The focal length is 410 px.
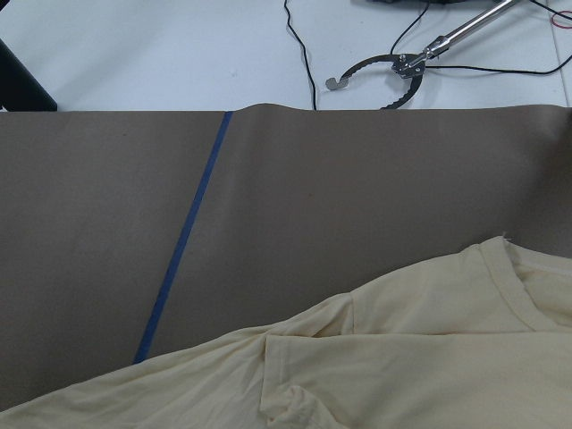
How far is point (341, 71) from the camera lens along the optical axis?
65.4 centimetres

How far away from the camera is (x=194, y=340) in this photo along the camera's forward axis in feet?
1.16

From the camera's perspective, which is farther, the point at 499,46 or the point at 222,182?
the point at 499,46

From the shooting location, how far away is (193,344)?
350mm

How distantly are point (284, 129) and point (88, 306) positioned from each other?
0.27m

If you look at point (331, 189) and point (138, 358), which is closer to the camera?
point (138, 358)

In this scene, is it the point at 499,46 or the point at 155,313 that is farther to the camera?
the point at 499,46

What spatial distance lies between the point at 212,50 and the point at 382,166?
0.48 metres

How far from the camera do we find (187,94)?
0.70 m

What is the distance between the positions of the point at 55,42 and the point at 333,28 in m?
0.59

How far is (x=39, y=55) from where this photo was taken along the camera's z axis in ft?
2.78

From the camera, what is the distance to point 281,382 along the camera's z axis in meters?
0.32

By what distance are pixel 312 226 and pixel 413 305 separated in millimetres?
114

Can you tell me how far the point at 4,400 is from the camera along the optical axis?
355 mm

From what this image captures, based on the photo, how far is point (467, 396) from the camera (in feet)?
0.95

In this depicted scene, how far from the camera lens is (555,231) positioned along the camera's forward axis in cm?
34.1

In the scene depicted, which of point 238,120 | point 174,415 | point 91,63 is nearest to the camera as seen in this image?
point 174,415

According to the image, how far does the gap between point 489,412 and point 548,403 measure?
39 millimetres

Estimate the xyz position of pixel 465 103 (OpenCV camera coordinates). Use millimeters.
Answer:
(245, -151, 568)

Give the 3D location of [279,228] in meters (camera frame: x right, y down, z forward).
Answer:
(-0.008, 0.015, 0.395)

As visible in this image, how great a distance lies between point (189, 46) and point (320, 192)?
1.671ft

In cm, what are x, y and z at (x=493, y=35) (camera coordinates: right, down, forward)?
(31.5, -27.1, 62.8)

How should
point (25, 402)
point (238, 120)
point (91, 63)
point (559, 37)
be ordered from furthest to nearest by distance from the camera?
point (91, 63) → point (559, 37) → point (238, 120) → point (25, 402)
